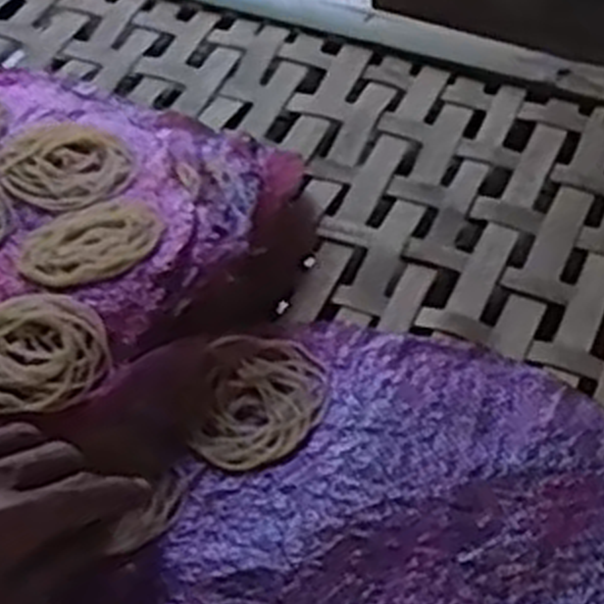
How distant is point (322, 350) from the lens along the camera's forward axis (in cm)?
57.9

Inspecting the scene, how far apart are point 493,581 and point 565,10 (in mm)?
706

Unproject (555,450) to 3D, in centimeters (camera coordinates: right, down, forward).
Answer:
(12.5, 7.3, 52.4)

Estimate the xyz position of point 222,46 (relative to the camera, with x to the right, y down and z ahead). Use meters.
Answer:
(-0.050, -0.167, 0.739)

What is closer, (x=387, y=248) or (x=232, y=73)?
(x=387, y=248)

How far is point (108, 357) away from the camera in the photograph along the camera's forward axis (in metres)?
0.535

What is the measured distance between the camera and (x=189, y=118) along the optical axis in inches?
27.43

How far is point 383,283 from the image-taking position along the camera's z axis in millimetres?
604

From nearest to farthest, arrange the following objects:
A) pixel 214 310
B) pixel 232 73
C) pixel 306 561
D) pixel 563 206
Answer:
pixel 306 561 < pixel 214 310 < pixel 563 206 < pixel 232 73

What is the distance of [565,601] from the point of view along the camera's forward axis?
47.2cm

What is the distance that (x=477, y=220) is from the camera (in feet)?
2.057

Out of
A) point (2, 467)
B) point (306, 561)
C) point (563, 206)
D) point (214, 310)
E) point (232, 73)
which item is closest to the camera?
point (2, 467)

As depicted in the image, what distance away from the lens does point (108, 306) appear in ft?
1.804

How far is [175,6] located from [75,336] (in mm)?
317

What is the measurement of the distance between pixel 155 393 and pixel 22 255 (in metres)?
0.109

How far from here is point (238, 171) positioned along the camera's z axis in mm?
620

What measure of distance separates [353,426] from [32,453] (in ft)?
0.519

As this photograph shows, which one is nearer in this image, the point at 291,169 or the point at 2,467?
the point at 2,467

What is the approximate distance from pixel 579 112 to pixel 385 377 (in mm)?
226

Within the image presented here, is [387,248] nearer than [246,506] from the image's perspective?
No

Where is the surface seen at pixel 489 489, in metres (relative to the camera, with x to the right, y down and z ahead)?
(0.090, 0.090, 0.514)

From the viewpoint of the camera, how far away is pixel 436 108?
2.257ft

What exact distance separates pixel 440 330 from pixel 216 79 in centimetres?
24.8
